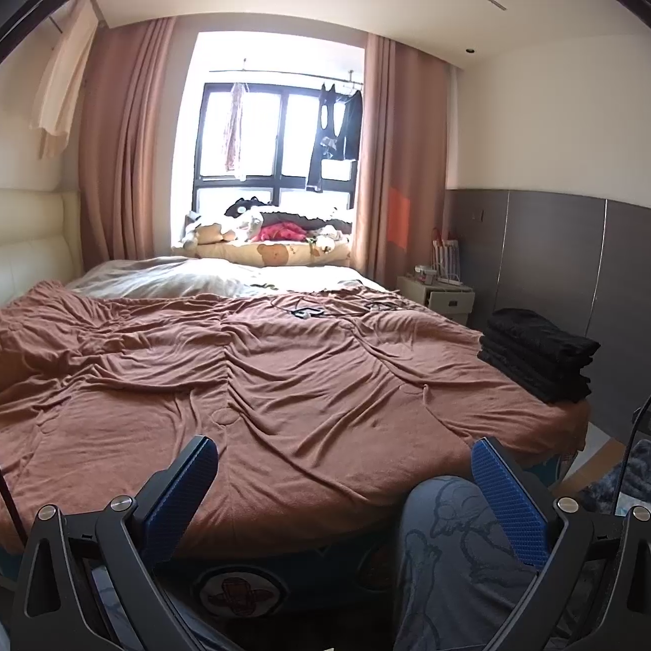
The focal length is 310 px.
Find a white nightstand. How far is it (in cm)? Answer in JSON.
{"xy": [451, 301], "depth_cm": 184.2}
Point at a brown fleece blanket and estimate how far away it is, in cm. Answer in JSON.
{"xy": [329, 414], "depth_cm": 53.0}
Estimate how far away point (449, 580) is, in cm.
23.6
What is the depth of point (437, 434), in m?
0.483
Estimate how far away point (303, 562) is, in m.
0.374
